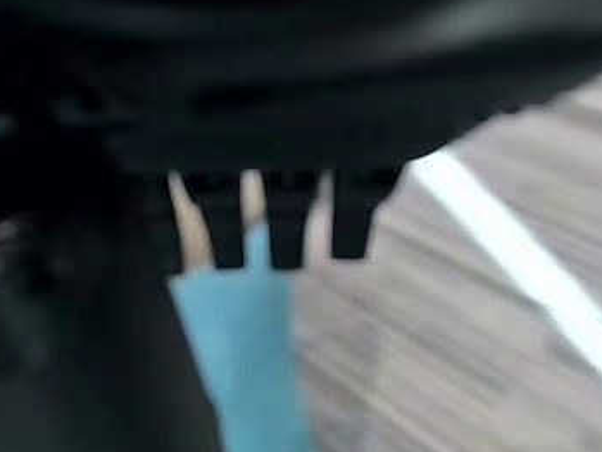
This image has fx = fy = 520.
**please estimate depth for pixel (232, 16)
[inches] Digits only.**
2.0

**What's the distance to pixel (176, 269) from the camera position? [inches] Digits only.**
4.1

**Quick one: depth of pixel (351, 364)? [inches] Digits only.**
23.8

**I'd like the distance from the camera to pixel (207, 256). [inches] Digits only.**
14.8

**Give me the depth of pixel (373, 185). [inches] Digits only.**
4.4

**In this picture, how far from the camera is pixel (418, 138)? [inches] Digits only.**
2.7

